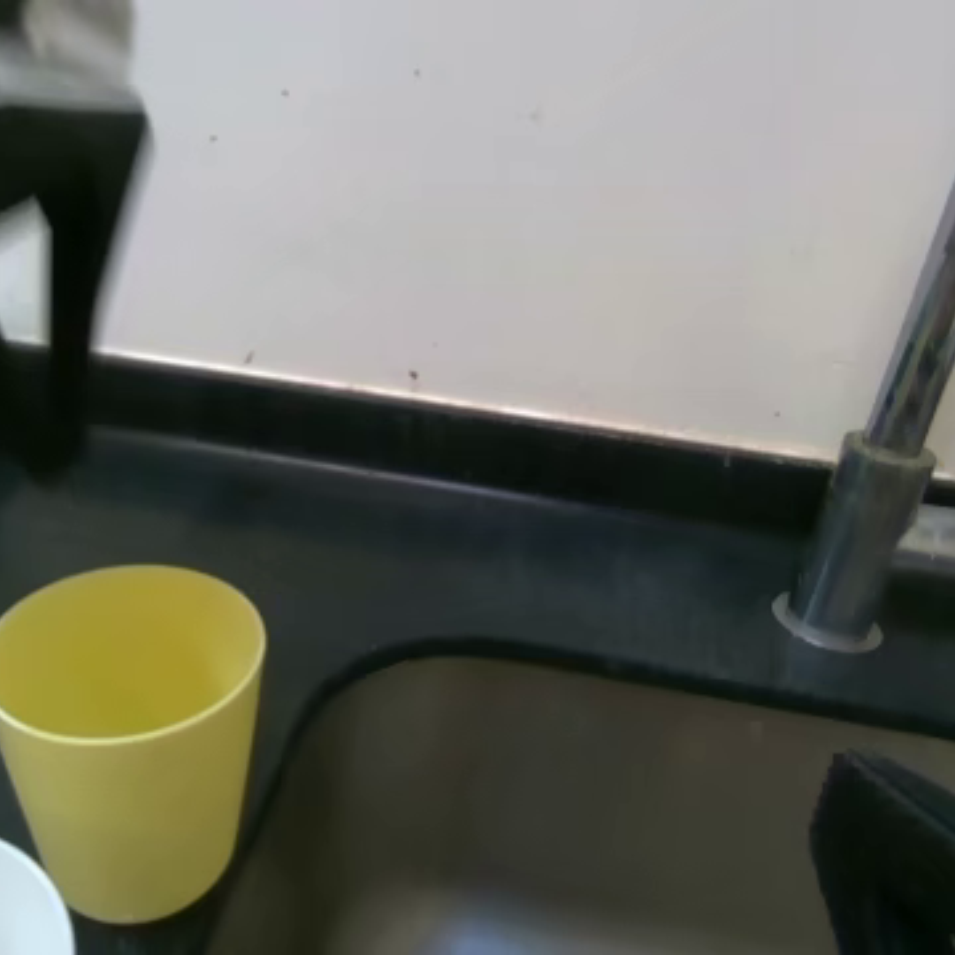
1. Which side of the image centre is crowded by the faucet at x=940, y=346, right or left?
A: right
B: left
A
2. To grab the faucet at x=940, y=346, should the operator jog the gripper to the left or right, as seen in the camera image?
A: right
B: left
A
